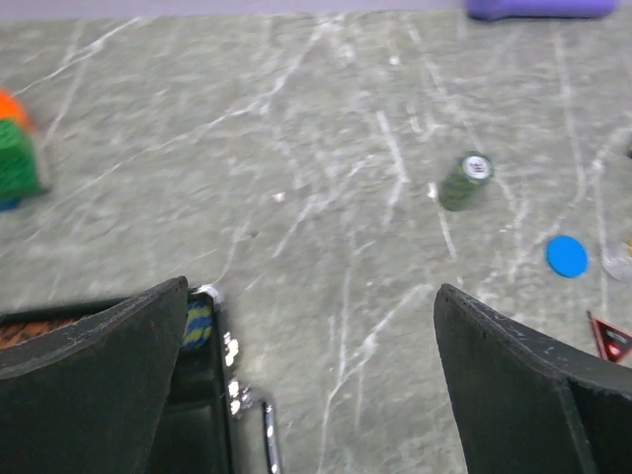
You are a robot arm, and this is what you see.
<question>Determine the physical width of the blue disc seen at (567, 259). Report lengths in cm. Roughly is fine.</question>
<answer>Looks like 5 cm.</answer>
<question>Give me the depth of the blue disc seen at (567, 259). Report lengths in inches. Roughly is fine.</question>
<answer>Maybe 19 in.</answer>
